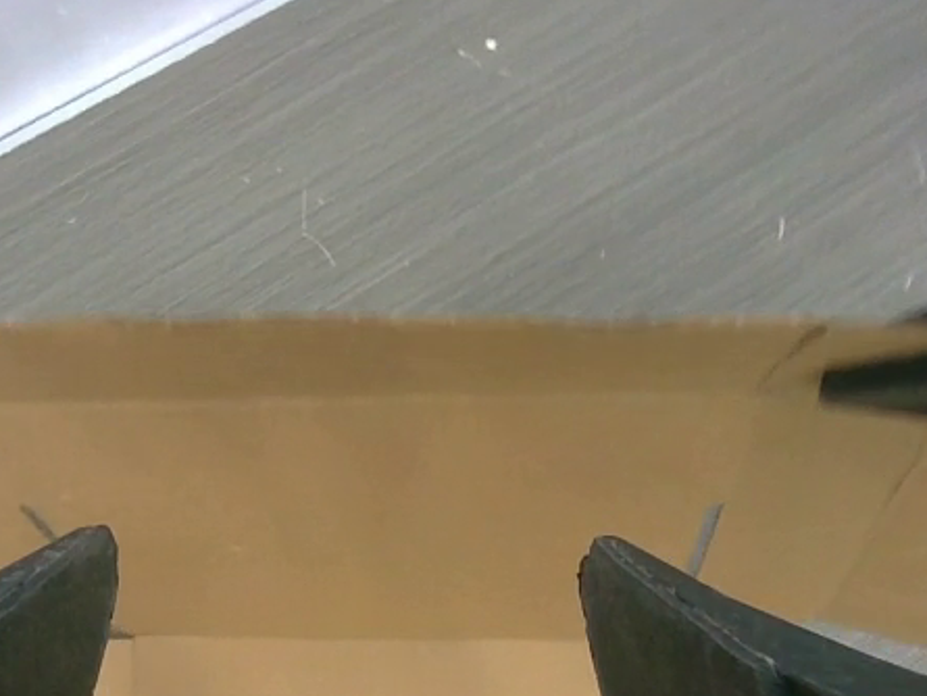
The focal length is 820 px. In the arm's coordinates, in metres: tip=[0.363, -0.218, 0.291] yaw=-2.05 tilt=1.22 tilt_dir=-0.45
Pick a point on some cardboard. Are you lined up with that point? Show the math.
Cardboard: pixel (355, 507)
Going straight down, the gripper lands at: (384, 660)
Offset right in the image ≈ -0.006 m
Offset up in the image ≈ 0.041 m
Image right, in the arm's axes = (cos(yaw), sin(yaw)) = (cos(-2.05), sin(-2.05)) = (-0.461, -0.887)
Image up, in the arm's axes = (-sin(yaw), cos(yaw)) = (0.887, -0.461)
Move = offset right × image right + offset up × image up = -0.006 × (-0.461, -0.887) + 0.041 × (0.887, -0.461) = (0.039, -0.014) m
Goal = tip + move = (0.363, -0.218) + (0.039, -0.014) = (0.402, -0.232) m
Length of the move = √(0.039² + (-0.014)²) = 0.041 m
Lined up (within 0.02 m)? 0.041 ≥ 0.02, so no
